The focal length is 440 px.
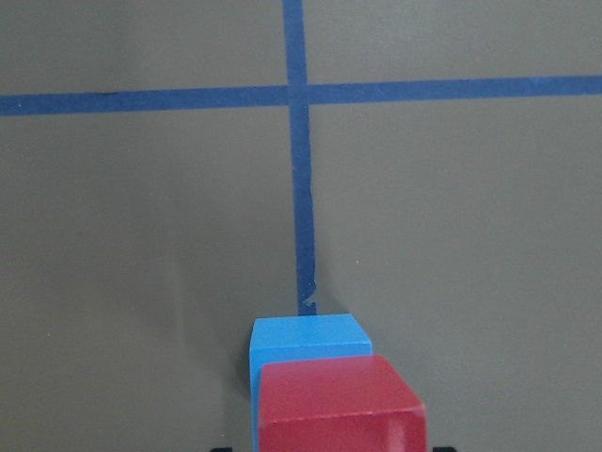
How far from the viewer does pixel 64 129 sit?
215 millimetres

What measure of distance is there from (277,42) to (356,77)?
4.3 cm

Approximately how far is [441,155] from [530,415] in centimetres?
14.7

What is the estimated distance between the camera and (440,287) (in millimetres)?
228

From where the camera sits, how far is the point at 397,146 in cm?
22.4

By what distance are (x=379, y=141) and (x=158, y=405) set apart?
0.577 feet

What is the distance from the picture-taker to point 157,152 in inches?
8.57

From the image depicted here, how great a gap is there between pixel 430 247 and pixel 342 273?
1.87 inches

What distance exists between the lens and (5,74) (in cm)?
21.2

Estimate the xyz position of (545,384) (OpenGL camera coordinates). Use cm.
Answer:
(13.1, -8.4, -23.3)

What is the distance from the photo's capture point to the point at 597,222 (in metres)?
0.23

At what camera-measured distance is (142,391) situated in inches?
8.76

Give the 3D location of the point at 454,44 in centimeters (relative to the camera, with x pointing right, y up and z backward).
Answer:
(7.9, 9.4, -22.3)

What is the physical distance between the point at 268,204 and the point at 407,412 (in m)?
0.12

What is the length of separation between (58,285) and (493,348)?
22.6cm

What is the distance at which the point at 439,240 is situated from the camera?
0.23 m

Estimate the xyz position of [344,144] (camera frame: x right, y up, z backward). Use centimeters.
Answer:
(2.2, 4.2, -22.2)

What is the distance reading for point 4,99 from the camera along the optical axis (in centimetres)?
21.3

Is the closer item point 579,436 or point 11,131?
point 11,131
